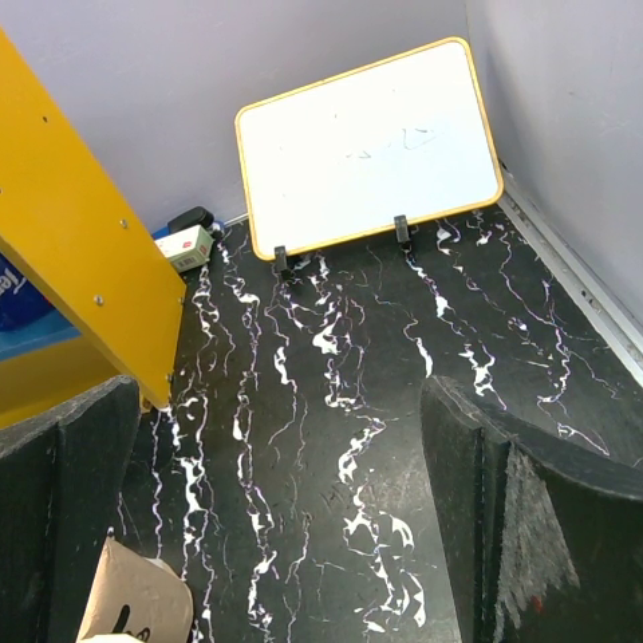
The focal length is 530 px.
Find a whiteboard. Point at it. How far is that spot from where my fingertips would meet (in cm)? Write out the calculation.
Where the fingertips would meet: pixel (277, 386), depth: about 14.9 cm
Whiteboard: pixel (387, 139), depth: about 62.2 cm
Ahead = object depth - fingertip depth = 62.2 - 14.9 = 47.3 cm
Right of the fingertips: about 10.4 cm
Down from the fingertips: about -23.7 cm
Total distance = sqrt(ahead^2 + right^2 + down^2) = sqrt(47.3^2 + 10.4^2 + (-23.7)^2) = 53.9 cm
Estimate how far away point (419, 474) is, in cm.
43.0
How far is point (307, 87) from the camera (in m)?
0.658
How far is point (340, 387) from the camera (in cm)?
51.6
